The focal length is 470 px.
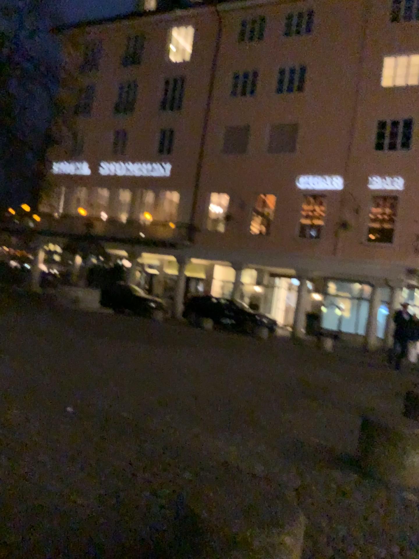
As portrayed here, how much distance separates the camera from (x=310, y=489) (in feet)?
9.55

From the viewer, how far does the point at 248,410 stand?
4539mm

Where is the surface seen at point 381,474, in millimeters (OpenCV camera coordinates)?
(1229, 1422, 3316)

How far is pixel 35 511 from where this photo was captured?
2.18 meters

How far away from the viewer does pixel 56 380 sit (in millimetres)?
4508

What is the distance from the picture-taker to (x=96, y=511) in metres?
2.25

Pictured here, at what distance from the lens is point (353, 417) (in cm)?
492

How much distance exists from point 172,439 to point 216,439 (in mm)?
351

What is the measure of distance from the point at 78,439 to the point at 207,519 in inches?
68.4

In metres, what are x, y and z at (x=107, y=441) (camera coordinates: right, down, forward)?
(-0.69, 1.13, 3.14)

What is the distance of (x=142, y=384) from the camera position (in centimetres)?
489

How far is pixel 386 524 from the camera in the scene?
2.58 meters

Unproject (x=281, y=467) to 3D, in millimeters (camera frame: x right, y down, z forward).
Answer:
(495, 1318, 3178)

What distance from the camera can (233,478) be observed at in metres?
1.93
